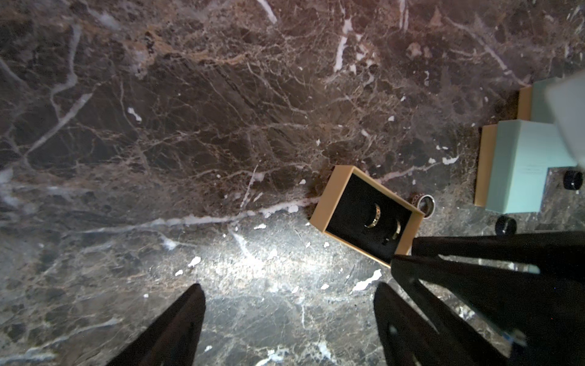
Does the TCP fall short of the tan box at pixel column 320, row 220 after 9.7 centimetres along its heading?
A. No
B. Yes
A. No
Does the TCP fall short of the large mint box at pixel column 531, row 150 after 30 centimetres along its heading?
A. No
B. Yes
A. No
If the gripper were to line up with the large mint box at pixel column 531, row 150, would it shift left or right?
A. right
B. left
A. right
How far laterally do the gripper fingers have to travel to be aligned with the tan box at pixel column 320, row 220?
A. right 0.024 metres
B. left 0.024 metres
A. right 0.024 metres
